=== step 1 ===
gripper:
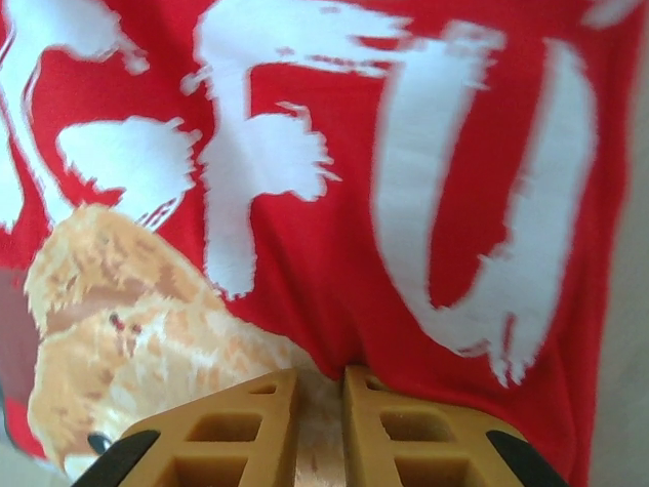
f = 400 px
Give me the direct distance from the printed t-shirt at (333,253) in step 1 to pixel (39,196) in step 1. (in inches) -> 2.7 inches
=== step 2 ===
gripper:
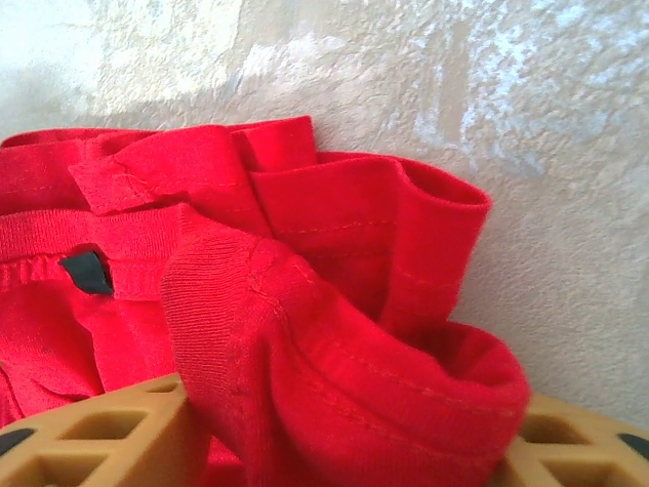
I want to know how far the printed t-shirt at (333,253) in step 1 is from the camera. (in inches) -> 3.0 inches
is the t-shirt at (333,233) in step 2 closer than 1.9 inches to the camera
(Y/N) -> N
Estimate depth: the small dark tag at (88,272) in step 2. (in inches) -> 4.9 inches
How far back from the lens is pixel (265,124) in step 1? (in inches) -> 3.0 inches
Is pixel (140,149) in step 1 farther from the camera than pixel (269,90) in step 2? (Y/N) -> N
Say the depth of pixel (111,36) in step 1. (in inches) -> 3.0 inches
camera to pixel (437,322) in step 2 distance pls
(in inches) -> 3.1 inches
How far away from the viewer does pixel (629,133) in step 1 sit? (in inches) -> 2.7 inches
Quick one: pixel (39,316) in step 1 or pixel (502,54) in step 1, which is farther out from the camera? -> pixel (39,316) in step 1
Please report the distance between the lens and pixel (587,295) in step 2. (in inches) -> 3.0 inches
